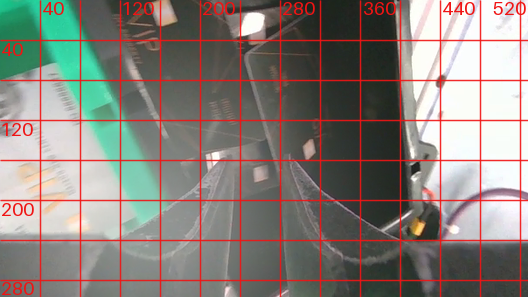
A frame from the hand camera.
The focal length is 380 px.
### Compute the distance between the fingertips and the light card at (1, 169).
~10.6 cm

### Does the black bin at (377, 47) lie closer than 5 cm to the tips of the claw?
No

